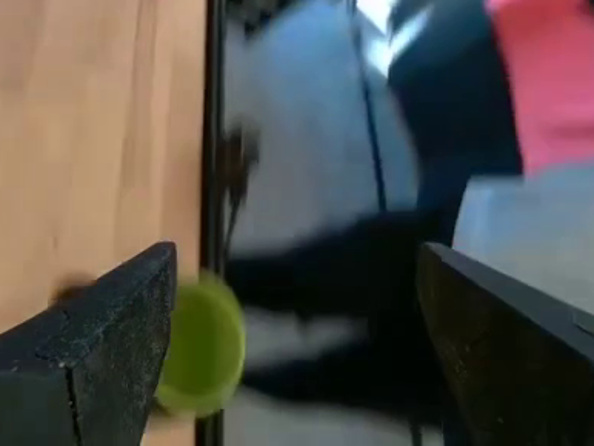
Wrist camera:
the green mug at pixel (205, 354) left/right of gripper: left
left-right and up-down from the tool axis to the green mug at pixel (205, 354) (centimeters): left 4.4, down 20.0
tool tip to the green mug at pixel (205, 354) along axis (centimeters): 20.9
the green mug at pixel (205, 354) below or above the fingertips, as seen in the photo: below
